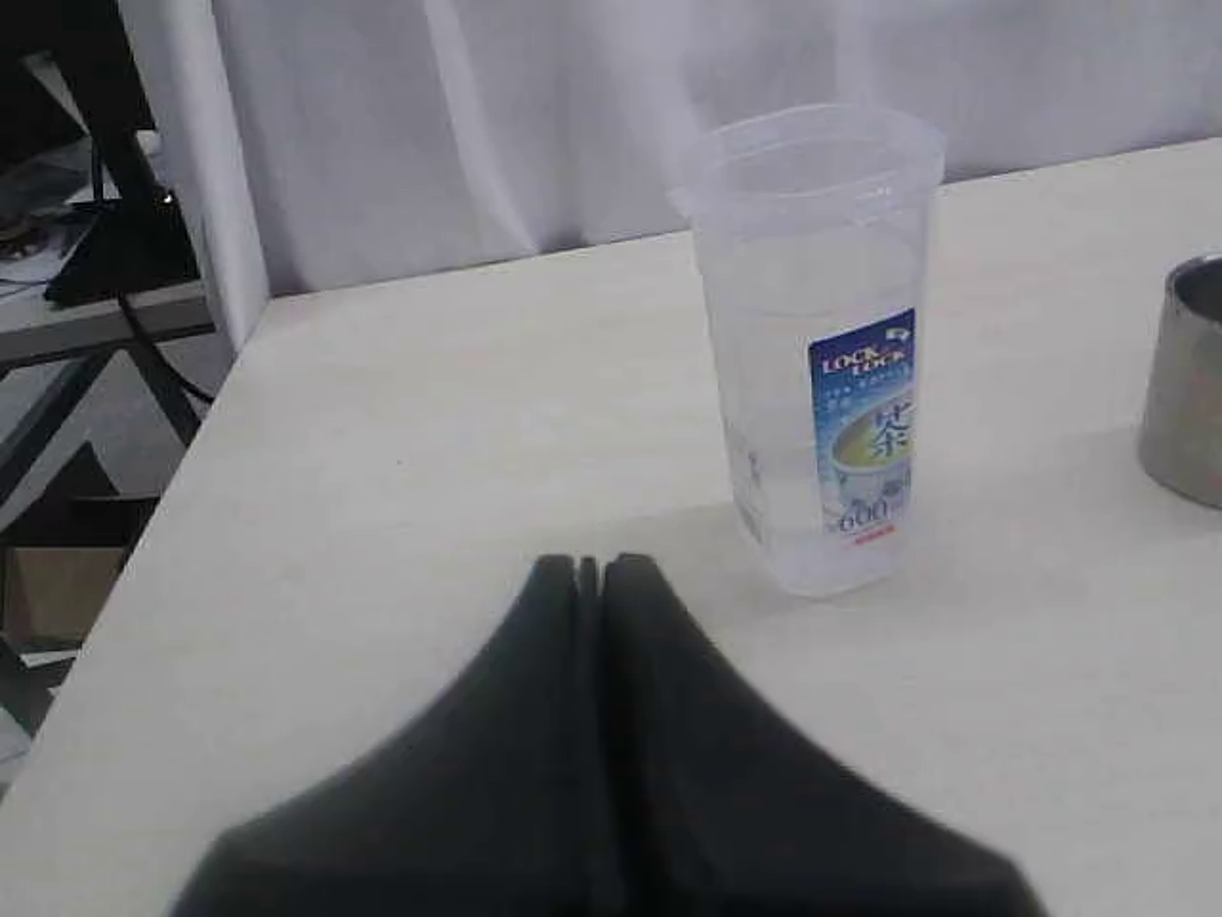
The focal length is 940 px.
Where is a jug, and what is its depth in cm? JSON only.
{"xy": [823, 344], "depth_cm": 29.7}
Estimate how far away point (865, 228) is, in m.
0.276
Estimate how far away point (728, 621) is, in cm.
36.4
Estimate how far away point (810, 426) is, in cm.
31.6
